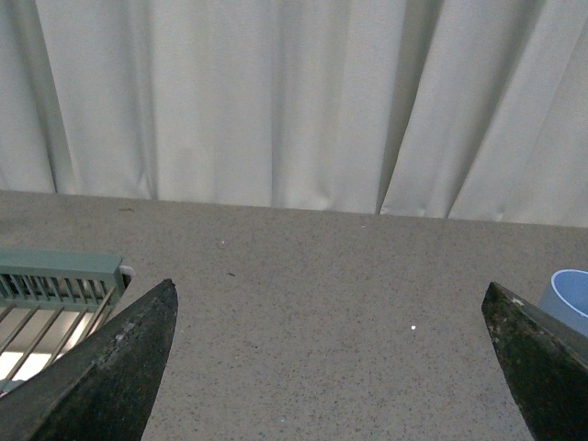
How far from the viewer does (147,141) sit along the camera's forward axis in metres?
0.615

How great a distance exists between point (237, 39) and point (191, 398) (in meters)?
0.456

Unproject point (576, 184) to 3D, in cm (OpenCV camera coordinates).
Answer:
(48.8, -7.2, 62.6)

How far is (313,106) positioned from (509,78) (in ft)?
0.945

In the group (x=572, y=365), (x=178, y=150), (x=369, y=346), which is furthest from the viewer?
(x=178, y=150)

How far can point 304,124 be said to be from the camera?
59.0 centimetres

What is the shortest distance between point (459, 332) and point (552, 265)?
248mm

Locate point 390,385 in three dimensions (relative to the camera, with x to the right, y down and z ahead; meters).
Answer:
(0.102, 0.167, 0.383)

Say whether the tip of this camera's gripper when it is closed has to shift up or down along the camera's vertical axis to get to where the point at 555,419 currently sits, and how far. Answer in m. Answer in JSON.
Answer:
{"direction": "down", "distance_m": 0.022}

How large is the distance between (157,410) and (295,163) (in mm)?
421

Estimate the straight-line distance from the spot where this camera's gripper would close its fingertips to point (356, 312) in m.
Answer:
0.381

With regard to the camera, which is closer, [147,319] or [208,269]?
[147,319]

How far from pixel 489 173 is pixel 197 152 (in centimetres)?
48.8

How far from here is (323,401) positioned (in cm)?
36.5

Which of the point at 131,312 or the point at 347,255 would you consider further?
the point at 347,255

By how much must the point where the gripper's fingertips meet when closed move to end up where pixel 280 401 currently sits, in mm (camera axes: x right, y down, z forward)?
(-23, 155, 259)

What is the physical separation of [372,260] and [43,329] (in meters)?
0.455

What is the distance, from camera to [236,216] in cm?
63.6

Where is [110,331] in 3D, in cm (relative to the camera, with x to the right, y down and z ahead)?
(-3.8, 2.2, 7.6)

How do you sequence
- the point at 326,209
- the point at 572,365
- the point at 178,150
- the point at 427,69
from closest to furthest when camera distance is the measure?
the point at 572,365 < the point at 427,69 < the point at 178,150 < the point at 326,209

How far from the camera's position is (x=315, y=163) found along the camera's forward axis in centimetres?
62.7

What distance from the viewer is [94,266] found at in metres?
0.497

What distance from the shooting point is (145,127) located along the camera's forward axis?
1.975ft

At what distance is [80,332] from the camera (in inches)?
18.53

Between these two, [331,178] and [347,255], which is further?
[331,178]

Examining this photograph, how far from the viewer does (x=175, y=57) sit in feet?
1.739

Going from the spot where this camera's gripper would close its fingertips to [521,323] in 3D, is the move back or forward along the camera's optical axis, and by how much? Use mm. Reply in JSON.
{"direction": "back", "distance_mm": 18}
